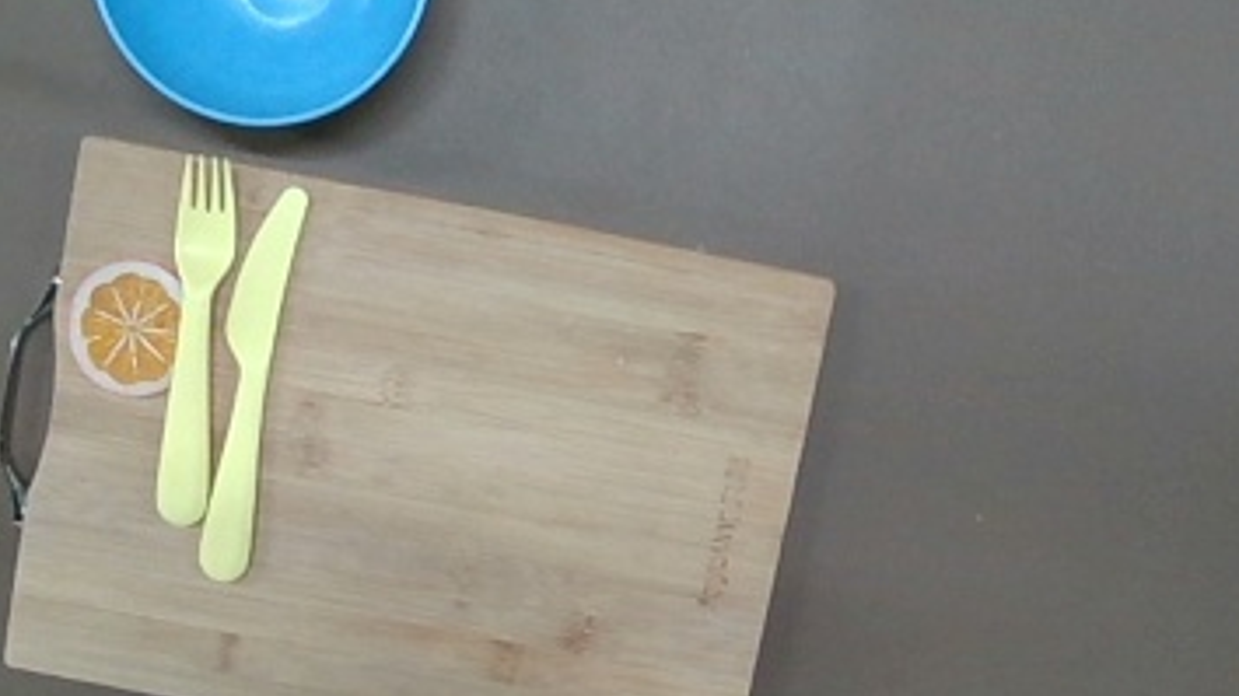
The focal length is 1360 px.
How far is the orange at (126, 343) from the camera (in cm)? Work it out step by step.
Real span ≈ 5.7 cm
Opposite edges: (126, 260), (126, 393)
Apparent span = 393 − 260 = 133 px
Depth = focal length × real span / apparent span = 1360 × 5.7 / 133 = 58.3 cm
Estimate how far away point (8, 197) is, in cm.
59.0
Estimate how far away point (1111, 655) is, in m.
0.62
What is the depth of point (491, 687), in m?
0.60
